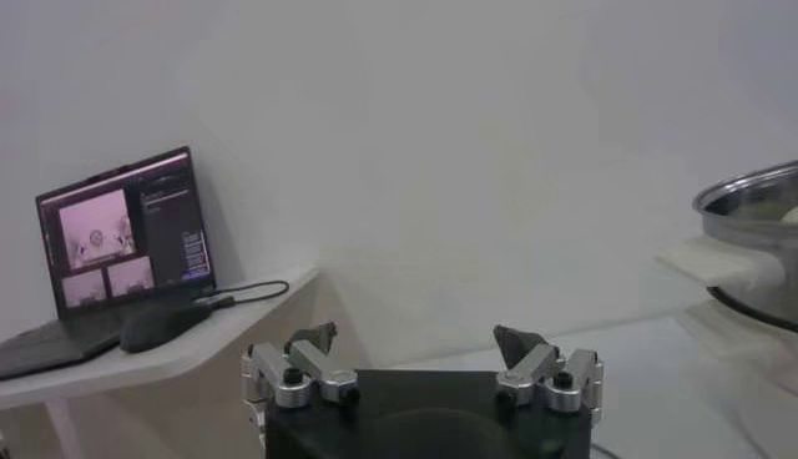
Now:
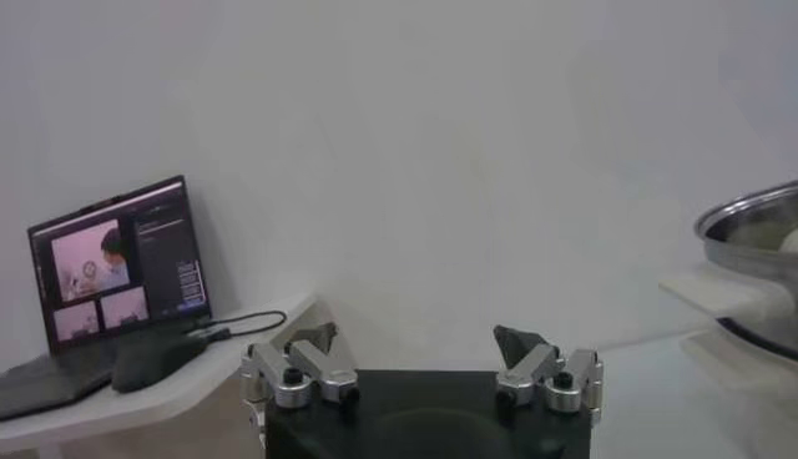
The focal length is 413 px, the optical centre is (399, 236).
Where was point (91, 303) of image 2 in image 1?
[98, 271]
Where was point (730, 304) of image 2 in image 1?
[721, 274]
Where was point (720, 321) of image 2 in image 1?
[710, 290]
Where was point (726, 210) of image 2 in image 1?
[726, 187]
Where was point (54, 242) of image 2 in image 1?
[61, 211]
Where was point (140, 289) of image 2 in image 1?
[145, 259]
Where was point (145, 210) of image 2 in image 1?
[151, 180]
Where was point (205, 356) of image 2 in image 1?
[210, 321]
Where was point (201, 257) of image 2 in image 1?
[206, 227]
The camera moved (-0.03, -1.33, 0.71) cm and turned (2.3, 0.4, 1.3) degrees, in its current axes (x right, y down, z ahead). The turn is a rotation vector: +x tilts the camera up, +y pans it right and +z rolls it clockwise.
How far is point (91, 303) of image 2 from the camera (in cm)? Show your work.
Match in image 1: (98, 271)
Lens distortion: small
Without the rotation = (98, 271) rotated by (-2.3, -0.4, -1.3) degrees = (93, 295)
Shift in y = 295 - 303 = -8 px, too small to triangulate
Depth by eye ~ 75.9 cm
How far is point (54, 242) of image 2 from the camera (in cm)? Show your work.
Match in image 1: (61, 211)
Lens distortion: small
Without the rotation = (61, 211) rotated by (-2.3, -0.4, -1.3) degrees = (56, 235)
Shift in y = 235 - 242 = -7 px, too small to triangulate
Depth by eye ~ 78.6 cm
